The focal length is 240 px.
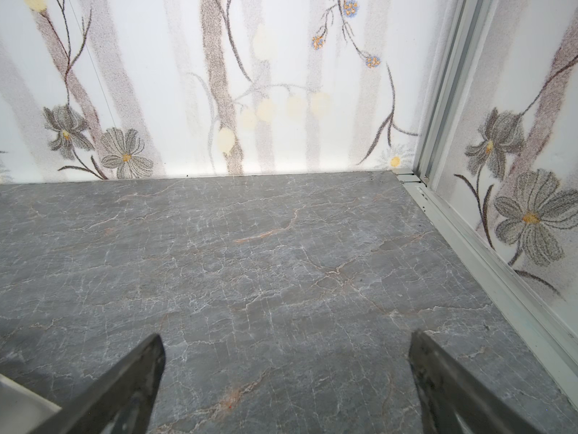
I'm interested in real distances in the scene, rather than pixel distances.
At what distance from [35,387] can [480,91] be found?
1.929ft

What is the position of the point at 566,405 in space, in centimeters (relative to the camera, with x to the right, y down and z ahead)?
(19.4, 12.3, 17.8)

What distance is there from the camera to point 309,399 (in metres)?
0.18

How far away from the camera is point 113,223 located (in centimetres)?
35.9

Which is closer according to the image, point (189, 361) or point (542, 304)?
point (189, 361)

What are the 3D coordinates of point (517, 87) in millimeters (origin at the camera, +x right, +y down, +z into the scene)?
(290, -153, 313)

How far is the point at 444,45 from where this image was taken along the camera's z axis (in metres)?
0.38

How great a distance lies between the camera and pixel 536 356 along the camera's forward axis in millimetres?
204

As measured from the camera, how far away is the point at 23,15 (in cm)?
35.7

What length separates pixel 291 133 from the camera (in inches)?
17.77

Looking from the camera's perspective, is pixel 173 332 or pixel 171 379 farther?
pixel 173 332

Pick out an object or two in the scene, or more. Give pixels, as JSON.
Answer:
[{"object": "metal strip", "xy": [486, 255]}]

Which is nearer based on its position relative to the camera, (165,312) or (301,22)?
(165,312)

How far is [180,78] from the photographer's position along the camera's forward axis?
40.4cm

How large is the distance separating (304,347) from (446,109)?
0.41 meters

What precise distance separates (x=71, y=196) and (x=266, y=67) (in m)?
0.41

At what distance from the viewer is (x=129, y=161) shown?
1.572 ft

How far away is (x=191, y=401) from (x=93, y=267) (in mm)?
206
